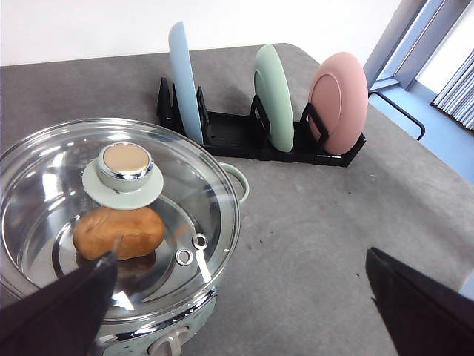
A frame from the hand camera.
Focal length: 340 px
the green plate at (270, 84) maximum length (centimetres) = 19.3
camera proximity the black rack at (231, 135) vs the green plate at (270, 84) = green plate
the pink plate at (338, 93) span (centimetres) = 17.7
